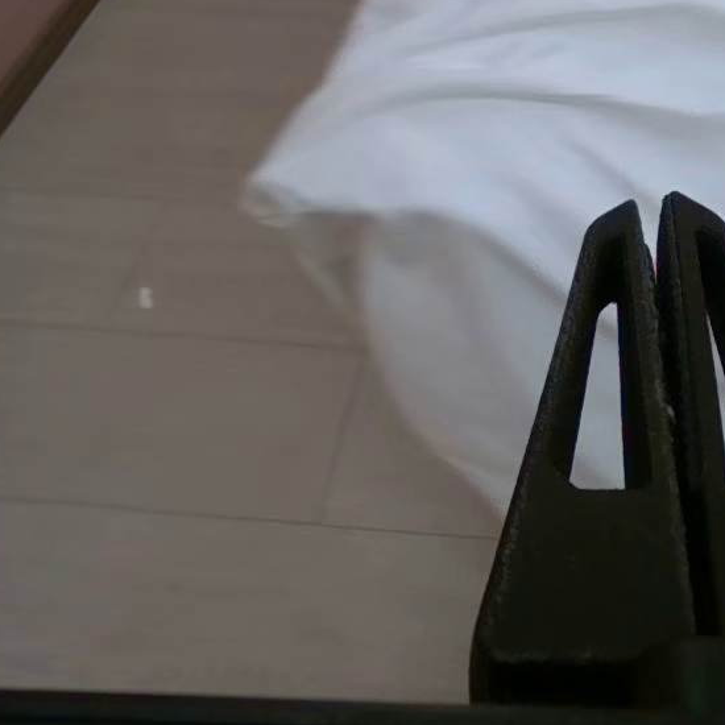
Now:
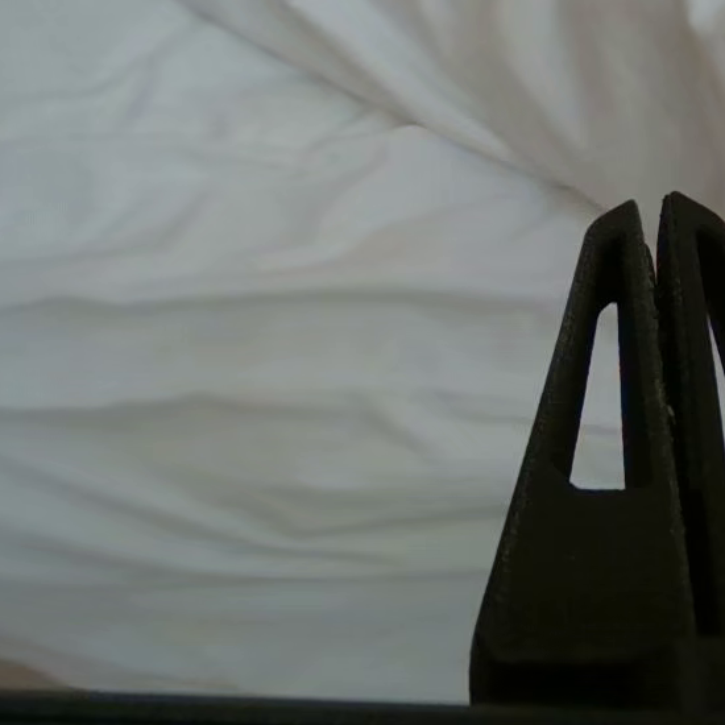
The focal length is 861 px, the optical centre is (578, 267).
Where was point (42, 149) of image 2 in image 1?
out of view
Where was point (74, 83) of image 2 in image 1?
out of view
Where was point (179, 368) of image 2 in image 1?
out of view
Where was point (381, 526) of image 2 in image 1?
out of view
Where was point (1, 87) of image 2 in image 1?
out of view
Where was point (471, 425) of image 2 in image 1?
out of view
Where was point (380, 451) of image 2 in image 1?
out of view
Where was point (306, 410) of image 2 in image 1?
out of view
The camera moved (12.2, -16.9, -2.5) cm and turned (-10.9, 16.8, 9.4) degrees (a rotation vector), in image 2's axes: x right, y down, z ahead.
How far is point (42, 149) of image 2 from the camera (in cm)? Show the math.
Same point in image 1: out of view, so can't triangulate
Depth ≈ 36.6 cm
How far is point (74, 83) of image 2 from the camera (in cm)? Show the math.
Same point in image 1: out of view, so can't triangulate
Depth ≈ 38.6 cm
